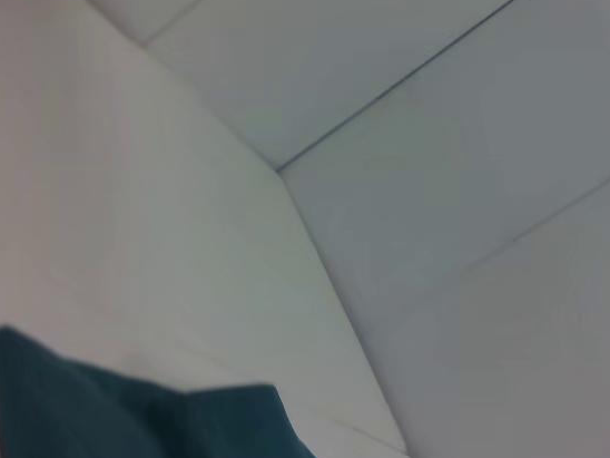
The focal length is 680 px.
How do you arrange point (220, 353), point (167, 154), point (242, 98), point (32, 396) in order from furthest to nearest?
point (242, 98) → point (167, 154) → point (220, 353) → point (32, 396)

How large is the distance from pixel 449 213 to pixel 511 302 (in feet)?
0.577

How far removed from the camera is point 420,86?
117.0 cm

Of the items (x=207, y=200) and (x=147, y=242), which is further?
(x=207, y=200)

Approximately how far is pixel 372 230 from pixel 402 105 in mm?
231

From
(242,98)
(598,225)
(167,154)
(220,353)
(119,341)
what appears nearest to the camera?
(119,341)

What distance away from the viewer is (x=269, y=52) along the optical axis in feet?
3.452

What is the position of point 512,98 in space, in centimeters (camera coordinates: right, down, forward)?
(32.6, -20.5, 106.9)

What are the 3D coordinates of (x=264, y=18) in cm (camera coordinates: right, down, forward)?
(-6.0, -31.0, 100.3)

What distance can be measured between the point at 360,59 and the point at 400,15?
95mm

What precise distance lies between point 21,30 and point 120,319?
32.3 cm

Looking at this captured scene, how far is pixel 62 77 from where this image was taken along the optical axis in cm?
65.7

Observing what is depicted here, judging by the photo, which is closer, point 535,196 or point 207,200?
point 207,200

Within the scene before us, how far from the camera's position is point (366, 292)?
107.7cm

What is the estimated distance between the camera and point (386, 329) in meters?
1.035

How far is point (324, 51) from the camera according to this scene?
3.571ft

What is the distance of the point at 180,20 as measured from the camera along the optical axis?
37.66 inches

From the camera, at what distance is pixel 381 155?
1162mm

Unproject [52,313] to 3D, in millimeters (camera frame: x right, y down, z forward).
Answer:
(-154, 52, 419)

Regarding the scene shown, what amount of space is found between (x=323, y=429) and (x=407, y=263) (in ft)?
1.380

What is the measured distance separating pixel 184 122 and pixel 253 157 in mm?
245

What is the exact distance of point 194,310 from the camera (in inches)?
23.38

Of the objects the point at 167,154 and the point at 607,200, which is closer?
the point at 167,154
